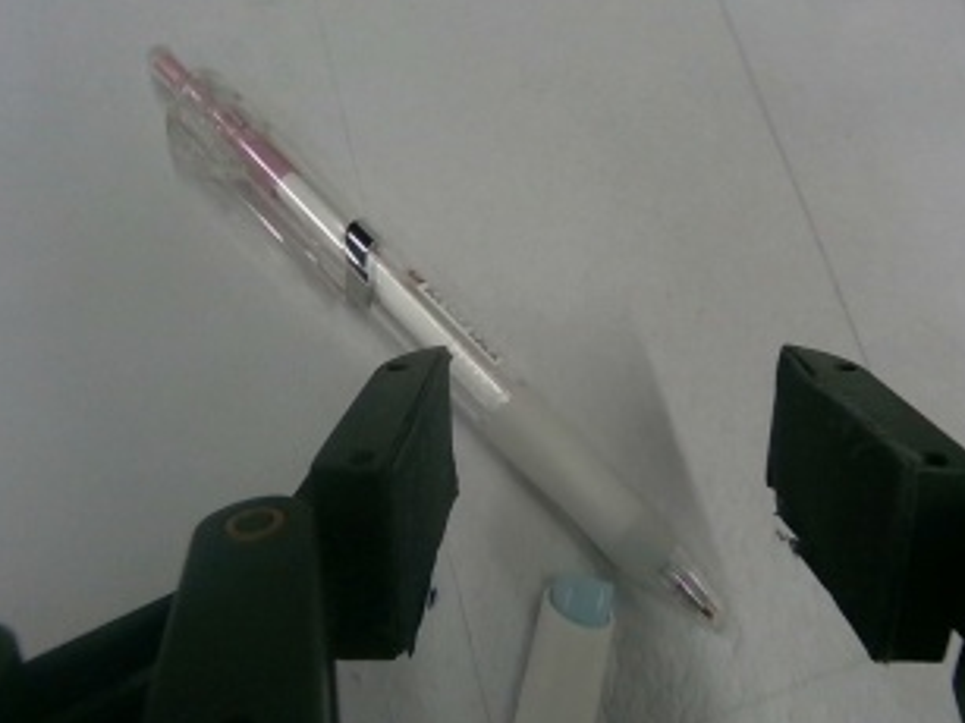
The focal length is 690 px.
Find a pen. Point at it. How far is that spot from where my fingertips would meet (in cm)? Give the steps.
Where the fingertips would meet: pixel (606, 400), depth ≈ 11.2 cm
Pen: pixel (221, 146), depth ≈ 13.5 cm
Ahead = object depth - fingertip depth = 13.5 - 11.2 = 2.3 cm
Right of the fingertips ≈ -7.5 cm
Down from the fingertips ≈ -4.9 cm
Distance = √(ahead² + right² + down²) = √(2.3² + (-7.5)² + (-4.9)²) = 9.2 cm
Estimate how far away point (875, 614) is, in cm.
7.4
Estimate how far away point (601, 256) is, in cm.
14.1
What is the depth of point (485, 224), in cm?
13.9
